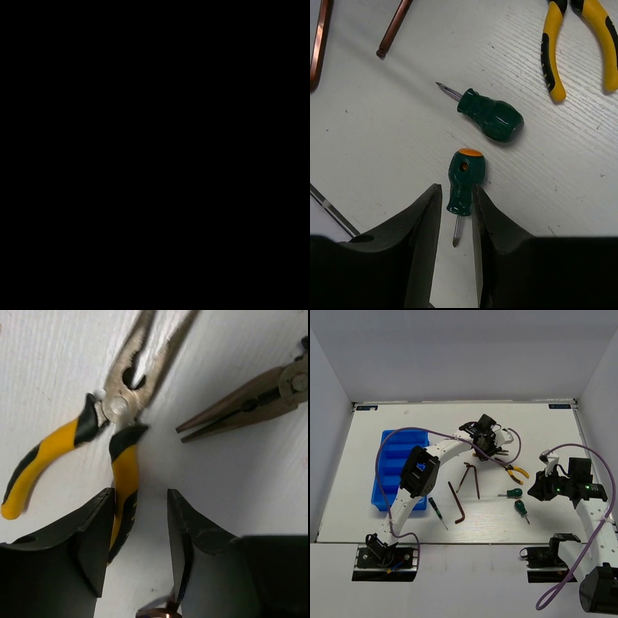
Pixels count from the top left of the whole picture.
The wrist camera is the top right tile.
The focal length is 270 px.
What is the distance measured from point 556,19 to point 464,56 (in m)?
0.088

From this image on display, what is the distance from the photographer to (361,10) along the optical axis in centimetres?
29.9

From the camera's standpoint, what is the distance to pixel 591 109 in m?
0.227

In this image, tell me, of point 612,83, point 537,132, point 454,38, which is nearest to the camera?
point 612,83

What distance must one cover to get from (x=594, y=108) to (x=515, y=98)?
6.8 cm

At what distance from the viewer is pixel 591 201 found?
22.7 cm

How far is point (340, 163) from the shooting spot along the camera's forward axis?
0.311 m

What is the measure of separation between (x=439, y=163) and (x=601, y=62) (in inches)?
6.77

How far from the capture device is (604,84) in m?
0.222

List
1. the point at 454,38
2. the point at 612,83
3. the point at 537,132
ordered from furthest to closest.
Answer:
the point at 454,38 → the point at 537,132 → the point at 612,83

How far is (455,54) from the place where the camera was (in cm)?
26.5

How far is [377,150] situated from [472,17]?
16.7 centimetres

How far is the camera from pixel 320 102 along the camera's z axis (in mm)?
319

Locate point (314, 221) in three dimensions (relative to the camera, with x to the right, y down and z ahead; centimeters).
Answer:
(-18.1, 8.2, 32.1)

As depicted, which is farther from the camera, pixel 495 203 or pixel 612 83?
pixel 495 203

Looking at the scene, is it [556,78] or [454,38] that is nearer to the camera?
[556,78]

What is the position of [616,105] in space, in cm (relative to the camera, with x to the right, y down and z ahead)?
(12.7, -4.1, 22.1)

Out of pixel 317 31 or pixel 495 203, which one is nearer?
pixel 495 203

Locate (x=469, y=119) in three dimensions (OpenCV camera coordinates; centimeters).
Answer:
(0.6, -3.3, 26.1)

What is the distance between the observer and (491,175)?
0.835ft

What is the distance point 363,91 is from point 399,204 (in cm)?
13.2

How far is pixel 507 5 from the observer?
0.249 metres

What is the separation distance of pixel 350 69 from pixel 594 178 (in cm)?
27.9
